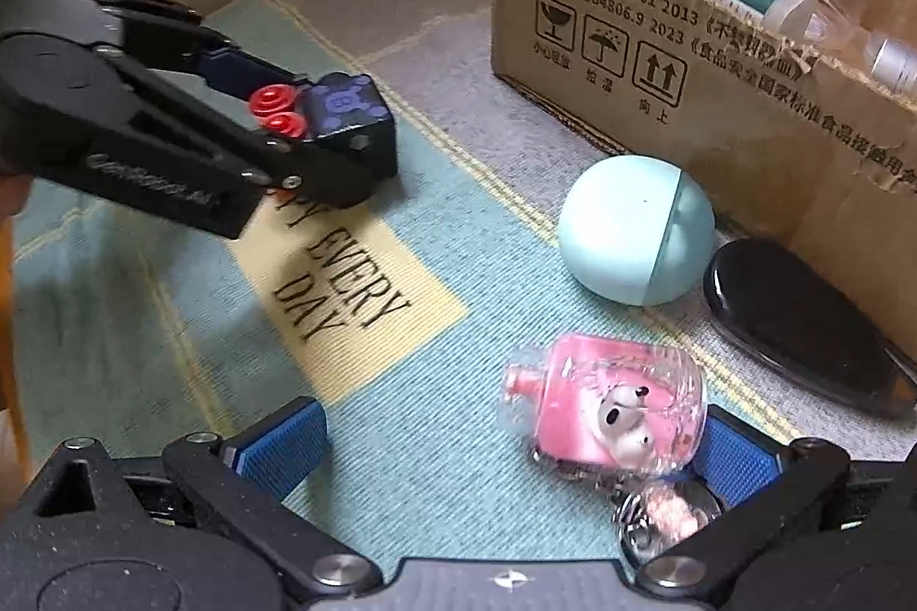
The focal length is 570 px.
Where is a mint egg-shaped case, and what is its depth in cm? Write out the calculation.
Pixel: (636, 227)
Edges: (563, 206), (711, 255)
Size in pixels = sqrt((711 - 563)^2 + (255 - 206)^2) = 156 px
Actual size ≈ 5.0 cm
Distance from the camera = focal length * actual size / size in pixels = 570 * 5.0 / 156 = 18.3 cm
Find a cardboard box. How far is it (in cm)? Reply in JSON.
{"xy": [795, 117], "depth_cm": 15.1}
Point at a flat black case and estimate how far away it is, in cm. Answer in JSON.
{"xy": [803, 324], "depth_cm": 16.4}
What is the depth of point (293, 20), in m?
0.286
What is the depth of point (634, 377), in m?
0.125
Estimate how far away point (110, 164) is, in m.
0.107
